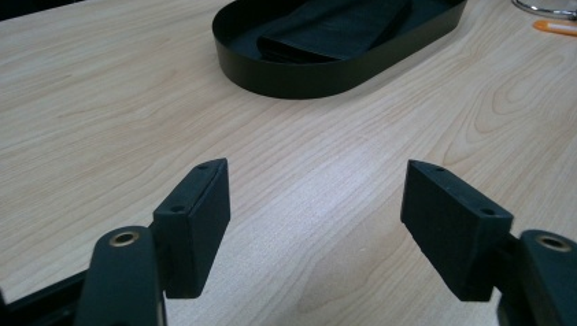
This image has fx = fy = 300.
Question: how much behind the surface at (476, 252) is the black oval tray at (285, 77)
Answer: around 15.4cm

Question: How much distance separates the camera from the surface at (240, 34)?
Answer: around 30.6cm

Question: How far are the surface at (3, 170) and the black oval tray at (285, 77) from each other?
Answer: around 19.9cm

